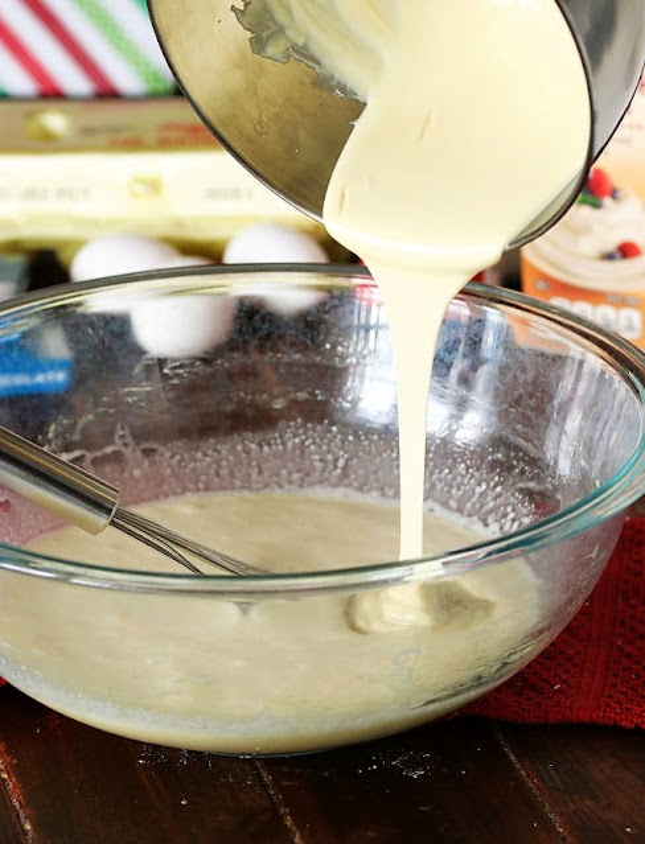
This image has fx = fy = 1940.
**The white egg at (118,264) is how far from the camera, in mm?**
932

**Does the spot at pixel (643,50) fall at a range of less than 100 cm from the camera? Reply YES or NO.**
YES.

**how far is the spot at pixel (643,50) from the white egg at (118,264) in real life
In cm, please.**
38.6

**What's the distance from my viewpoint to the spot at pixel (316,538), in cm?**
73.3

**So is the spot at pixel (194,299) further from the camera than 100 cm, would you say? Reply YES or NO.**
NO.

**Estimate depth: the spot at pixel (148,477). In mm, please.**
776

